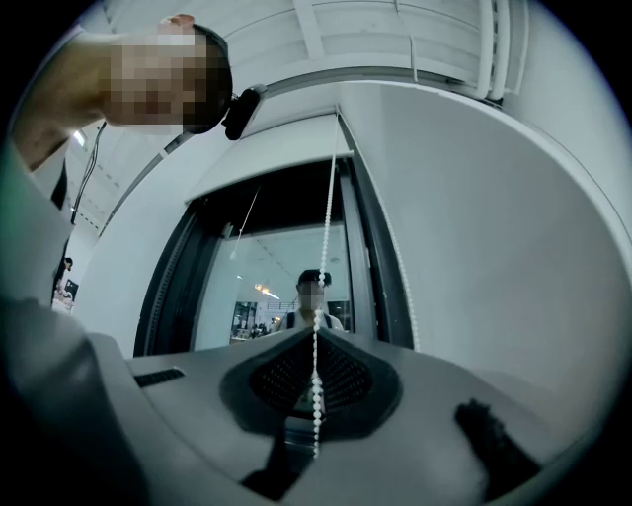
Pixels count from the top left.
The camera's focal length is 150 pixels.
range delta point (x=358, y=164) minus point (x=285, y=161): -7 cm
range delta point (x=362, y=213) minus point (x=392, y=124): 18 cm
